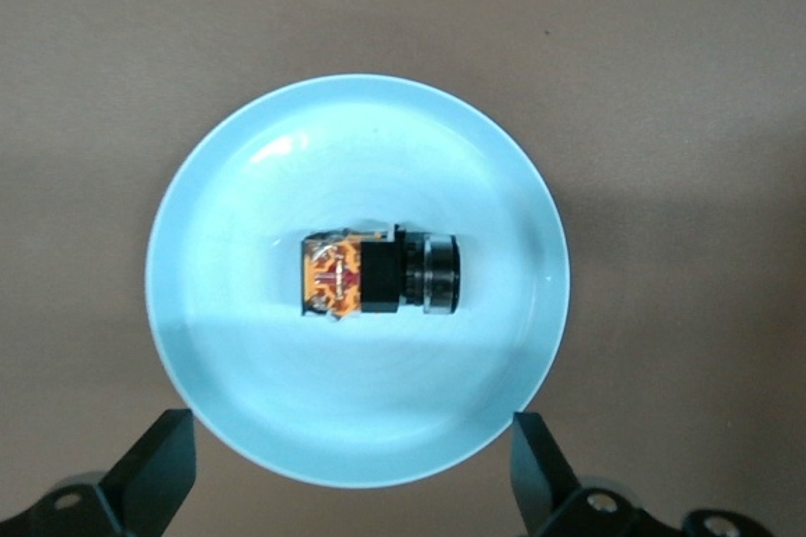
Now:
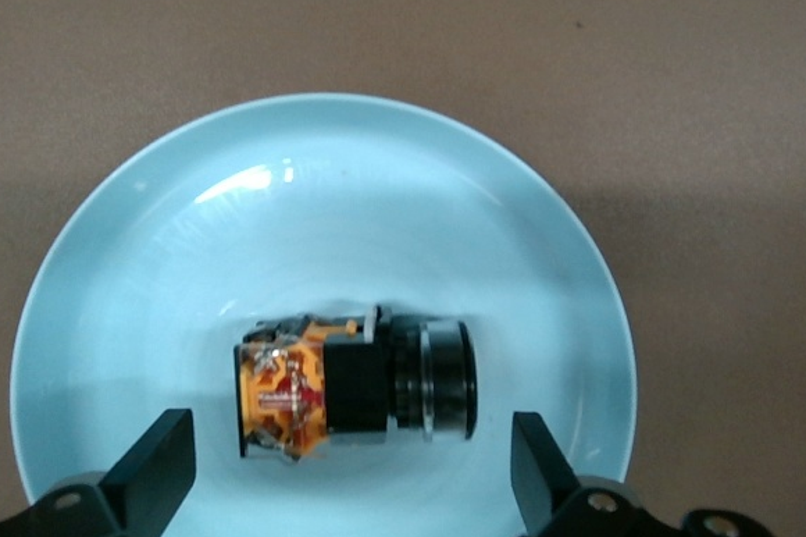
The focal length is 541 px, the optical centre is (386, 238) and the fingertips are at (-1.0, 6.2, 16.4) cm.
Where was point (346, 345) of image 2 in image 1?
[375, 244]
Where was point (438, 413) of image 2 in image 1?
[434, 293]
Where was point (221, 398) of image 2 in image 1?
[284, 282]
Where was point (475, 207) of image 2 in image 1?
[468, 160]
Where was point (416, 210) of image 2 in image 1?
[426, 160]
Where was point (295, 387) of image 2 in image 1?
[339, 270]
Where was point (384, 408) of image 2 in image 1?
[398, 290]
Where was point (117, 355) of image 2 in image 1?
[212, 251]
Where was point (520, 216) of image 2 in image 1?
[499, 167]
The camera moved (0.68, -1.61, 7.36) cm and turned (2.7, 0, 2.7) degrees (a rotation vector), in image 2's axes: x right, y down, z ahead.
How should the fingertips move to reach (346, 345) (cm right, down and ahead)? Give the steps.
Match in image 1: (375, 244)
Lens distortion: small
Without the rotation = (375, 244) rotated by (-2.7, 0, -2.7) degrees = (376, 270)
Parallax in y = 270 - 345 = -75 px
Pixels from centre = 270 - 238 = 32 px
Depth = (focal length · move down - pixels from centre · move ahead) / parallax = (541 · (-1.61) - 32 · 7.36) / (-75) = (-871.01 - 235.52) / (-75) = -1106.53 / (-75) = 14.8 cm
Right of the camera = (x - centre x) · depth / focal length = (346 - 386) · 14.8 / 541 = -1.1 cm
Down from the camera = (y - centre y) · depth / focal length = (345 - 238) · 14.8 / 541 = 2.9 cm
Offset = (right, down, depth) - fingertips = (-1.1, 2.9, 14.8) - (-1.0, 6.2, 16.4) = (-0.1, -3.3, -1.6) cm
Between the fingers? no
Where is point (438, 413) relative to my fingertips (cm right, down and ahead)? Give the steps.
Match in image 1: (434, 293)
Lens distortion: small
Without the rotation = (434, 293) rotated by (-2.7, 0, -2.7) degrees = (437, 317)
Parallax in y = 317 - 413 = -96 px
Pixels from centre = 317 - 238 = 79 px
Depth = (focal length · move down - pixels from centre · move ahead) / parallax = (541 · (-1.61) - 79 · 7.36) / (-96) = (-871.01 - 581.44) / (-96) = -1452.45 / (-96) = 15.1 cm
Right of the camera = (x - centre x) · depth / focal length = (438 - 386) · 15.1 / 541 = 1.5 cm
Down from the camera = (y - centre y) · depth / focal length = (413 - 238) · 15.1 / 541 = 4.9 cm
Offset = (right, down, depth) - fingertips = (1.5, 4.9, 15.1) - (-1.0, 6.2, 16.4) = (2.5, -1.3, -1.3) cm
Between the fingers? maybe
